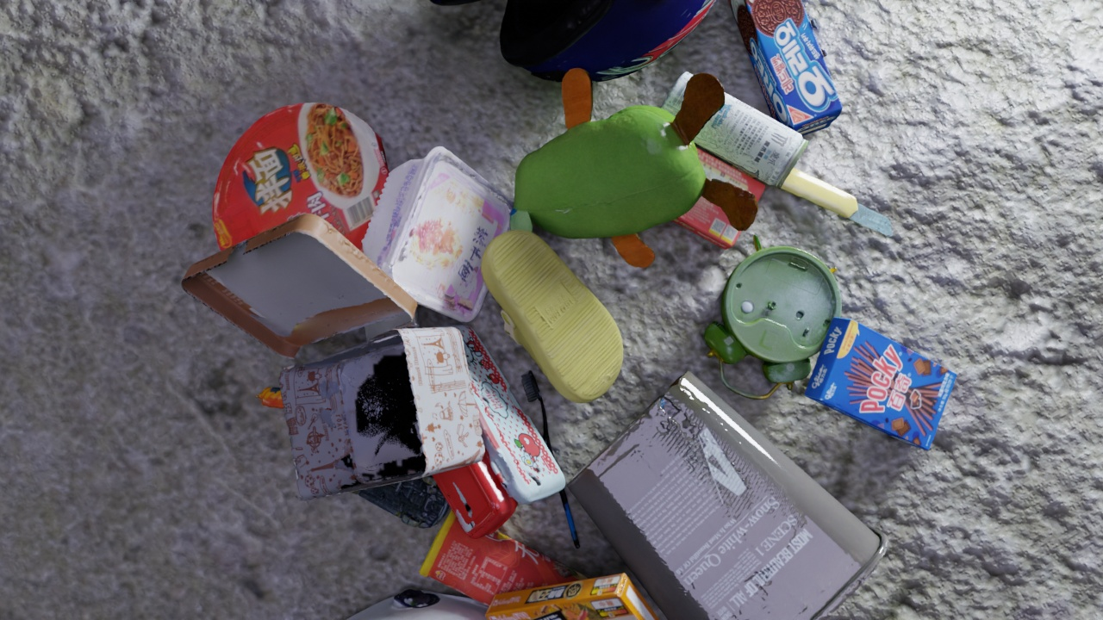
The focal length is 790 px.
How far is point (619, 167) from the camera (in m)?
0.721
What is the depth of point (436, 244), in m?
0.734
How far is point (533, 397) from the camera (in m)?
0.808
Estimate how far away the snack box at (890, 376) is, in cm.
78.6
